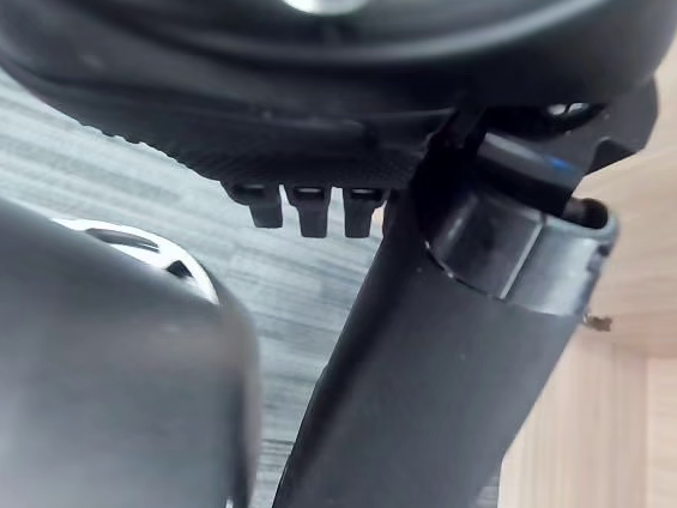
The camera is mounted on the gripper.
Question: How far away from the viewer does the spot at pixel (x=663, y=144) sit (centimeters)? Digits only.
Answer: 32.6

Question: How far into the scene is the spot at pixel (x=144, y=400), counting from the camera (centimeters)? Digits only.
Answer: 7.4

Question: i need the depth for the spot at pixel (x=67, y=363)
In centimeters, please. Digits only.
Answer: 7.1

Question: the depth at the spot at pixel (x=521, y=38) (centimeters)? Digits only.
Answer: 3.9

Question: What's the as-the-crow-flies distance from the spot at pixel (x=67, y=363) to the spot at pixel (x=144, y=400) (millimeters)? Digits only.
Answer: 15

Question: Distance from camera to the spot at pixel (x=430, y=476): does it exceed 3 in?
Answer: no

